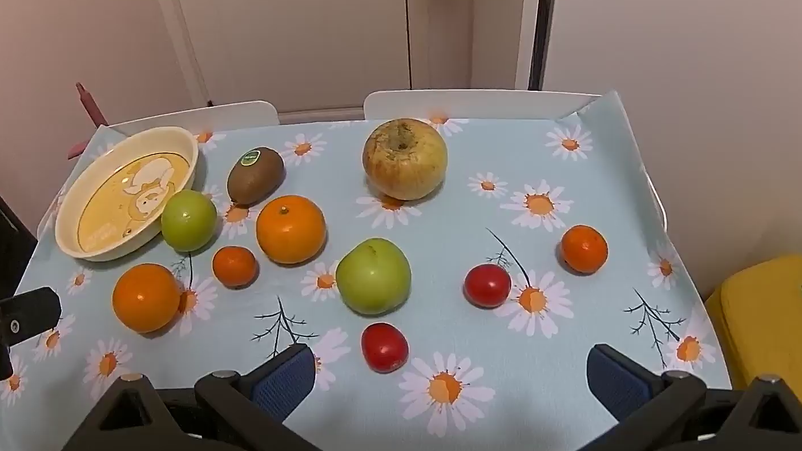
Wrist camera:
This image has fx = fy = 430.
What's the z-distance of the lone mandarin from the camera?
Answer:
Measured from the camera, the lone mandarin is 31.4 cm away.
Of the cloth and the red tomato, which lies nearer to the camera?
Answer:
In the depth comparison of the cloth and the red tomato, the closer one is the red tomato.
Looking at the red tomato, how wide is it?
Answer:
To fit around the red tomato, the fingers should spread 3.0 cm.
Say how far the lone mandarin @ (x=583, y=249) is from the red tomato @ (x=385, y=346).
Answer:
A string stretched from the lone mandarin to the red tomato would measure 16.4 cm.
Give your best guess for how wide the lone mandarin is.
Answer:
Side to side, the width of the lone mandarin is about 3.9 cm.
